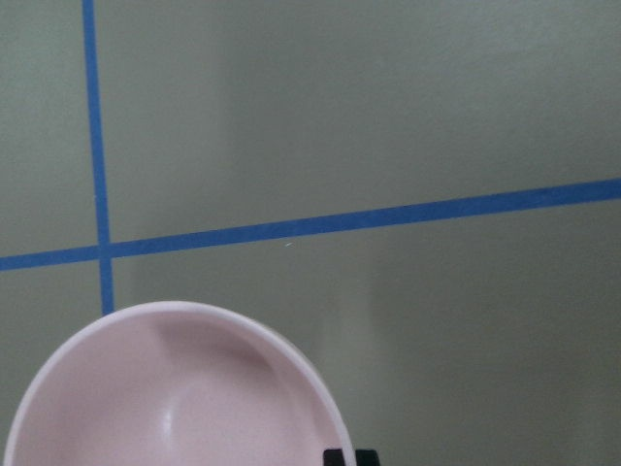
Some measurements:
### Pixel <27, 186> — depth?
approx. 32.9 cm

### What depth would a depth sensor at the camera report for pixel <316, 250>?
approx. 26.7 cm

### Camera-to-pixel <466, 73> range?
approx. 24.5 cm

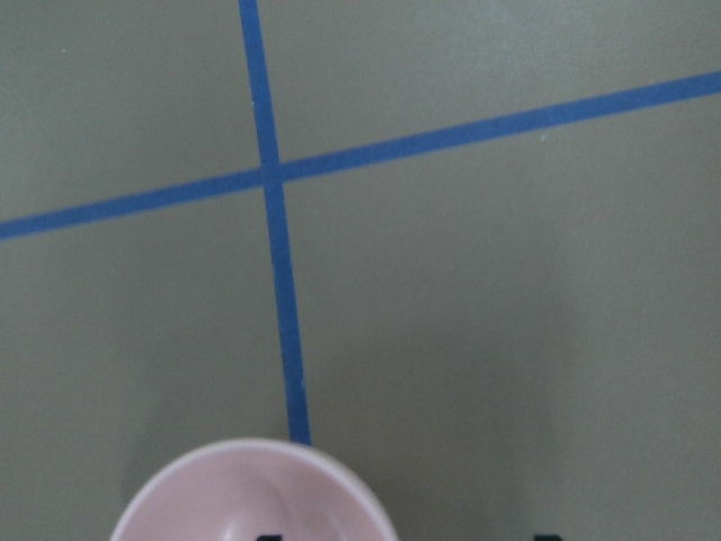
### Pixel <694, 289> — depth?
approx. 22.4 cm

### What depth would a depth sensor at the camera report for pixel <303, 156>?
approx. 25.5 cm

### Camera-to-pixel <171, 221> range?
approx. 26.0 cm

